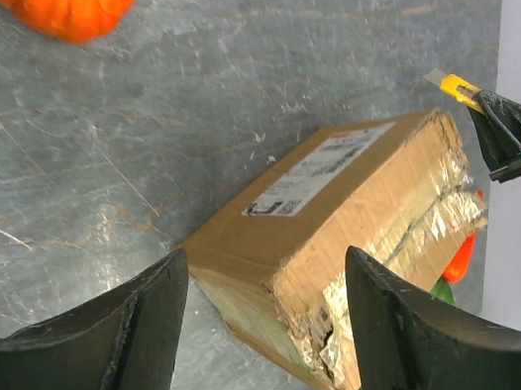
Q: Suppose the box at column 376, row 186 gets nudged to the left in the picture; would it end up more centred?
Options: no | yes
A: yes
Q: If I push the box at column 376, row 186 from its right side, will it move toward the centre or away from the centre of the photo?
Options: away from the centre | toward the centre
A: toward the centre
